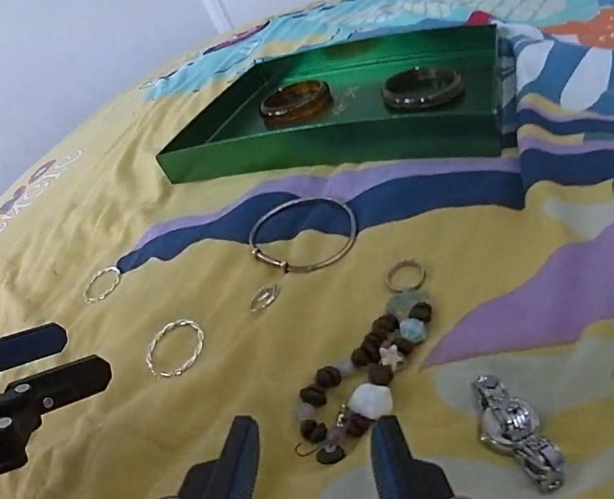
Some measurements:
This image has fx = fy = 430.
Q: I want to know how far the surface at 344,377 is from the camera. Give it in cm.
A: 18 cm
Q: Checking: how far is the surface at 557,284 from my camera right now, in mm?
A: 165 mm
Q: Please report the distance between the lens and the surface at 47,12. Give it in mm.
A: 1595 mm
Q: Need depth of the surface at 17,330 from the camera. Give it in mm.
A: 344 mm
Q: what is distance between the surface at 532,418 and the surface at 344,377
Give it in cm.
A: 8 cm
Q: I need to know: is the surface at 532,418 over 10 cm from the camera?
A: Yes
